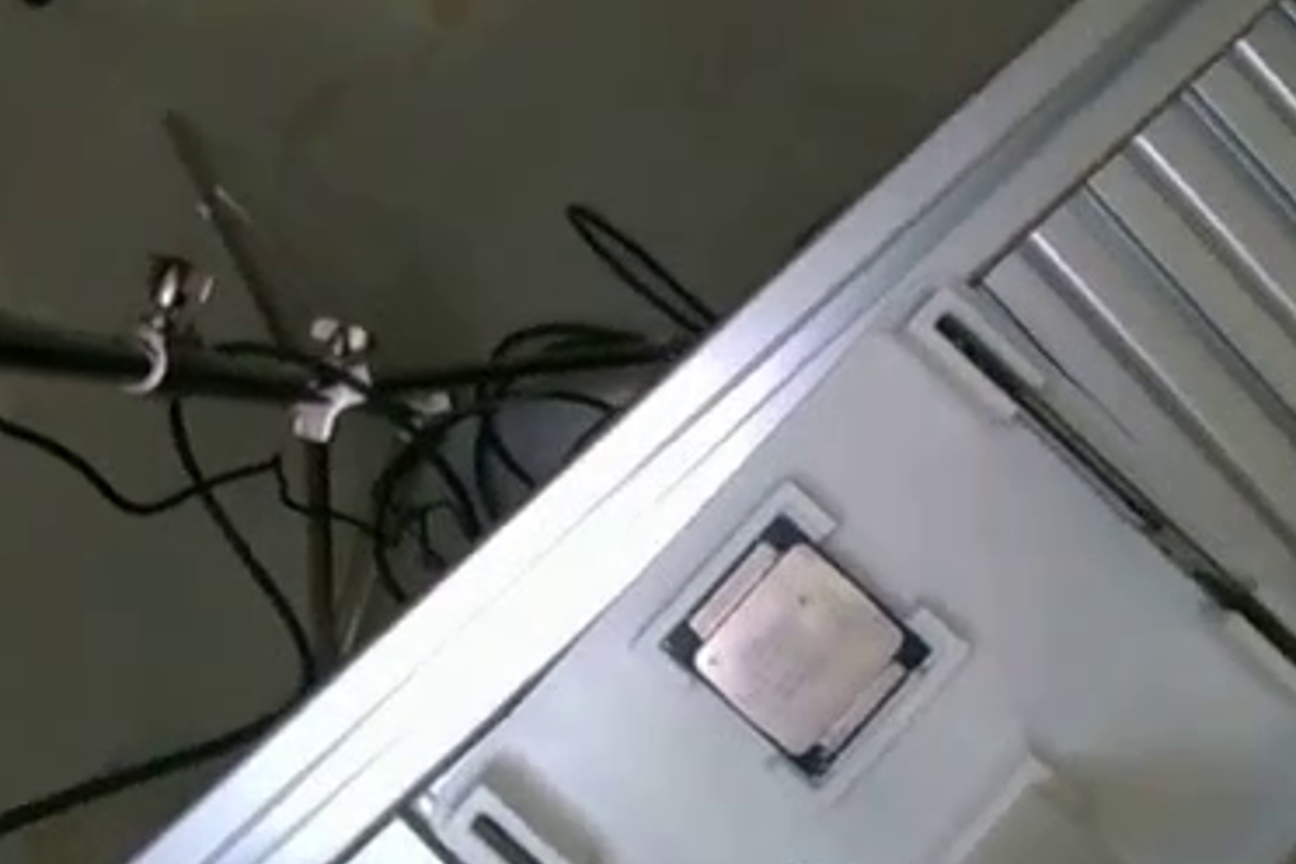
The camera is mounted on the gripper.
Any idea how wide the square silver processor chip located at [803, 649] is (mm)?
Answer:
I'd estimate 50 mm.
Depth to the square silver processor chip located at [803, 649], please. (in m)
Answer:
0.339 m.
